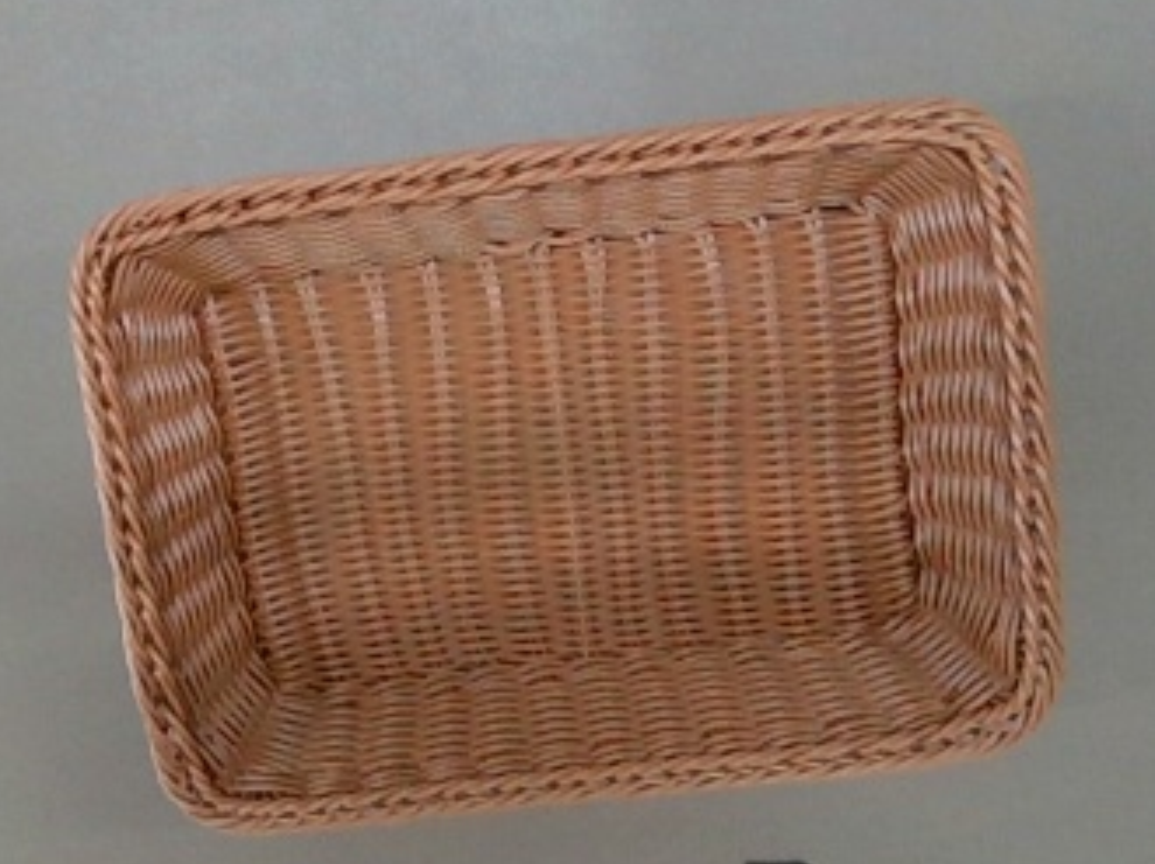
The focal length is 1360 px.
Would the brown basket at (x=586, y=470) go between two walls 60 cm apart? Yes
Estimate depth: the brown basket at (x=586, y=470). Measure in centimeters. 55.7 cm
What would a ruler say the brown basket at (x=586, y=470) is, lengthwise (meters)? 0.344 m
